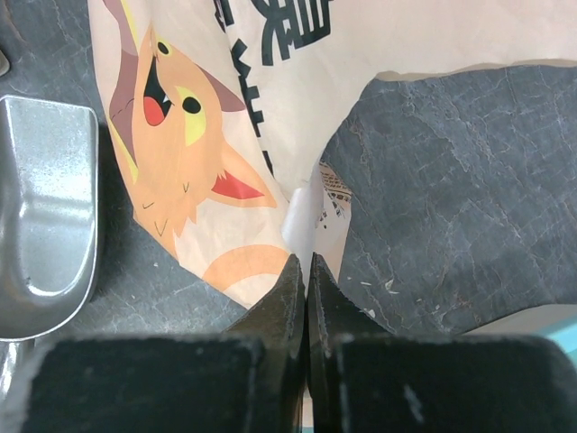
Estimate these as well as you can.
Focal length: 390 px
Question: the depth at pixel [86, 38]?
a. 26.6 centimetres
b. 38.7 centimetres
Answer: a

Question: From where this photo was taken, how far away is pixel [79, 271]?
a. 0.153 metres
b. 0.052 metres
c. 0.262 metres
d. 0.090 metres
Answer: c

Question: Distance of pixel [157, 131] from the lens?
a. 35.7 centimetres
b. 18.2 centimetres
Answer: b

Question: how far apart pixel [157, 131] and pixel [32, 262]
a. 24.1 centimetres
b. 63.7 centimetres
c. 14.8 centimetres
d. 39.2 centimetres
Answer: c

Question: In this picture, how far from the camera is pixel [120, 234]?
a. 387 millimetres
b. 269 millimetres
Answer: b

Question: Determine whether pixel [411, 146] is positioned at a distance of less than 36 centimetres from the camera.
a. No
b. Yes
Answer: b

